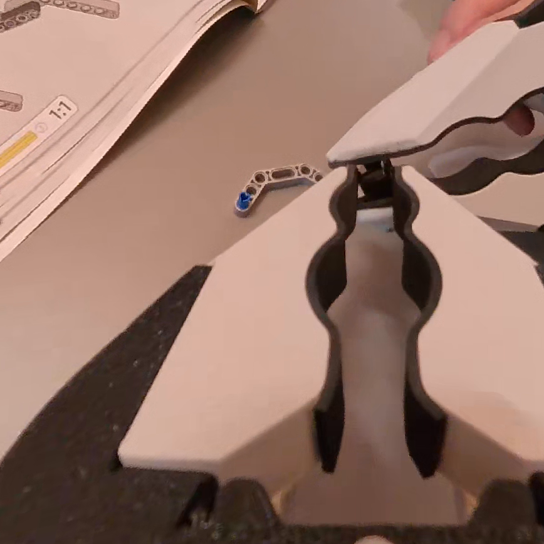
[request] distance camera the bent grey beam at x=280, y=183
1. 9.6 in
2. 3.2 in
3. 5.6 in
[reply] 1. 9.6 in
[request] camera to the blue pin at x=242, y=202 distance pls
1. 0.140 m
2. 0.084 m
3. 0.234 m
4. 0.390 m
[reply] 3. 0.234 m
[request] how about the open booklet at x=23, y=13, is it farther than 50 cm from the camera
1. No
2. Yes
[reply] 1. No
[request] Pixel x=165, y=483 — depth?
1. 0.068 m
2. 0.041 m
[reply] 1. 0.068 m
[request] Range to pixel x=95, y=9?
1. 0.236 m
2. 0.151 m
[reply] 1. 0.236 m
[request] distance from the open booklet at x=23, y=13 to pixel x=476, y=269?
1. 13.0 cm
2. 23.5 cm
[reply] 2. 23.5 cm
